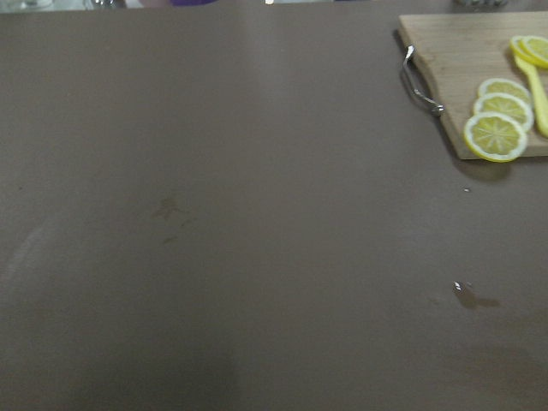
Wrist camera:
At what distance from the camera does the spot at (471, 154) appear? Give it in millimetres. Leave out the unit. 389
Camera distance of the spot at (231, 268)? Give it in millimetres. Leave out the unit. 333
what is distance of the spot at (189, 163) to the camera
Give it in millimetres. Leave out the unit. 396
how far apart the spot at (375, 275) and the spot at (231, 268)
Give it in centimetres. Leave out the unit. 11.9
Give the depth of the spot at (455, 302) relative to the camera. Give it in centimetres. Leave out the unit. 31.6
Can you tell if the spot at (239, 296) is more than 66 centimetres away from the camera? nope
